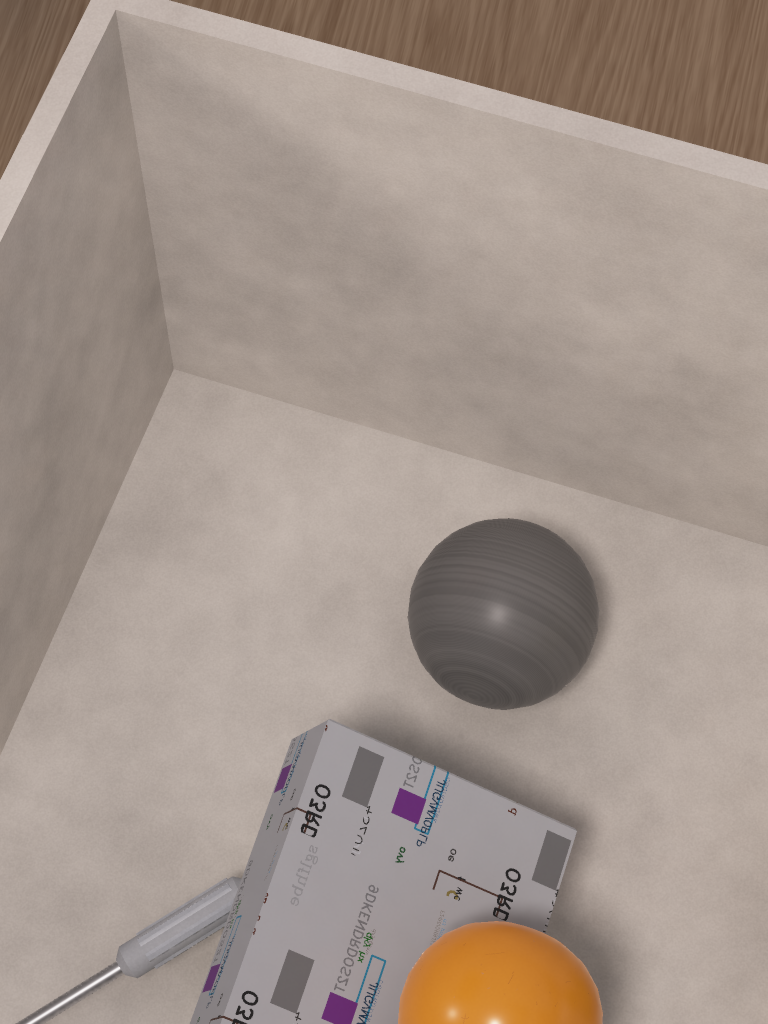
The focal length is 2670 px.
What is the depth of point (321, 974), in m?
0.820
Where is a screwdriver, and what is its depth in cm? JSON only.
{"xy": [154, 945], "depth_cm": 89.2}
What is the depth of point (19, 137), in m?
1.076
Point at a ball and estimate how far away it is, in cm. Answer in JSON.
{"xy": [503, 613], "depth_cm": 90.1}
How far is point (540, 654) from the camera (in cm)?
90.5
